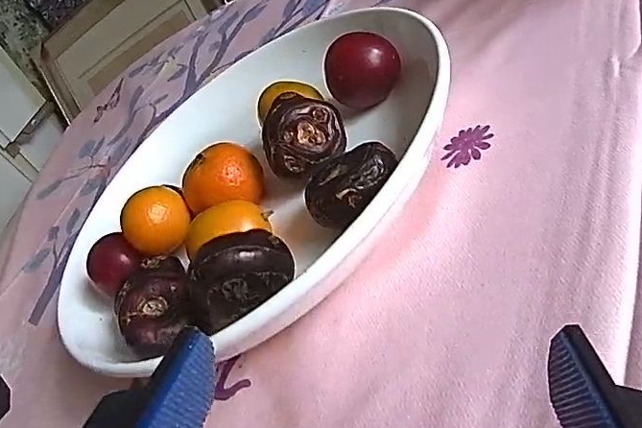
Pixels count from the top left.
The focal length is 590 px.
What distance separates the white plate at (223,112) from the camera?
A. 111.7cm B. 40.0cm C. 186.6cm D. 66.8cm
B. 40.0cm
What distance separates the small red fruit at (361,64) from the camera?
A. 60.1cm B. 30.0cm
B. 30.0cm
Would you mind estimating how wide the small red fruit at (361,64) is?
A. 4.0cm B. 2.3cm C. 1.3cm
A. 4.0cm
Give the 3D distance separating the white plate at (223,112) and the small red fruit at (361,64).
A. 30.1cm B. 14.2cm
B. 14.2cm
